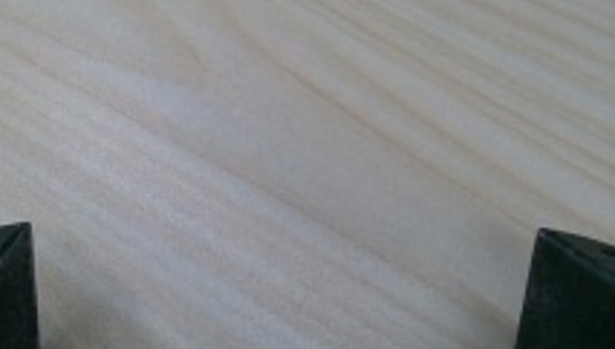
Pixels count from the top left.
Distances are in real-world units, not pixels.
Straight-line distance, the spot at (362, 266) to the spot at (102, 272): 0.046 m.
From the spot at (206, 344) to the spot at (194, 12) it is 0.076 m.
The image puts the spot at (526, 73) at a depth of 0.142 m.
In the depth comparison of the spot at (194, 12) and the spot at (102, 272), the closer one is the spot at (102, 272).
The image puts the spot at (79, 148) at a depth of 0.119 m.
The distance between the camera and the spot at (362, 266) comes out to 0.114 m.
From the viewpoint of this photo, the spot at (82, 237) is 0.110 m away.
